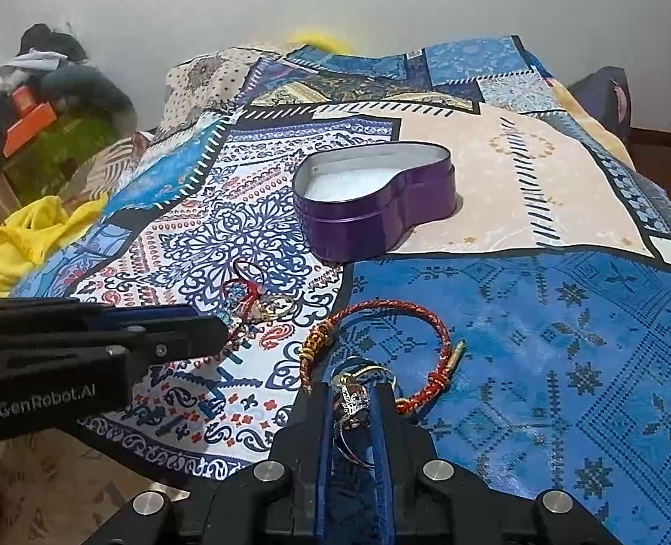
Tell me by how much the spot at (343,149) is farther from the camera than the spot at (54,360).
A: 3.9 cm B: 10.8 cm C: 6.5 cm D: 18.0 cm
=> D
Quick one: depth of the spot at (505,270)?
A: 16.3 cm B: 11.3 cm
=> A
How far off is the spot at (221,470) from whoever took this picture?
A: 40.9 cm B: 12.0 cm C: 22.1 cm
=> B
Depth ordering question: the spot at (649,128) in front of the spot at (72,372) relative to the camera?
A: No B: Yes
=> A
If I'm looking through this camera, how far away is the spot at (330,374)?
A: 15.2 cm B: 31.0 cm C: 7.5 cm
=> A
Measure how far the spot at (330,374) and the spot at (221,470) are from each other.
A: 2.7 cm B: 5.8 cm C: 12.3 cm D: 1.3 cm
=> B
